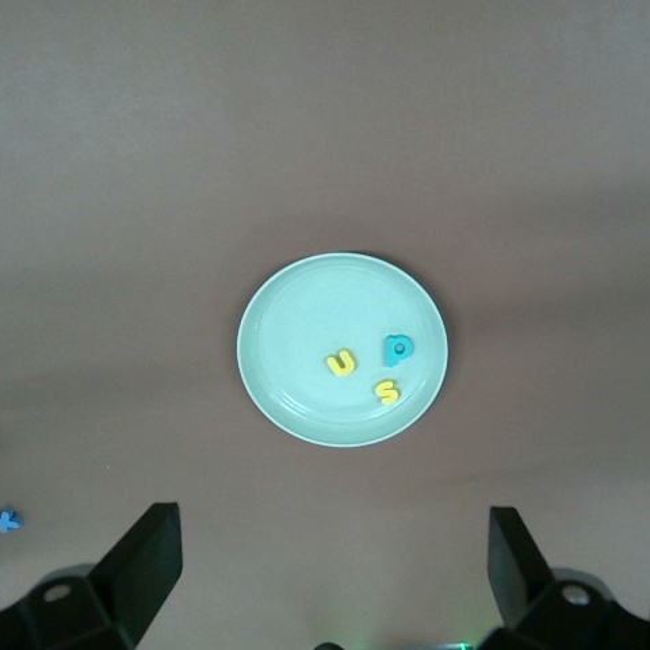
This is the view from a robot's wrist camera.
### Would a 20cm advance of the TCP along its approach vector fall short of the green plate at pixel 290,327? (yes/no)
Yes

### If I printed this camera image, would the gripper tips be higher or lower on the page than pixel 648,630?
In the camera image, the gripper tips appear higher than pixel 648,630.

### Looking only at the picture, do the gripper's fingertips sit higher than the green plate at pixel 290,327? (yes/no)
No.

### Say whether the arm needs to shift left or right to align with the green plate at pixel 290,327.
Left!

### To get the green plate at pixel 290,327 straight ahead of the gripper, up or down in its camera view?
Looks like up.

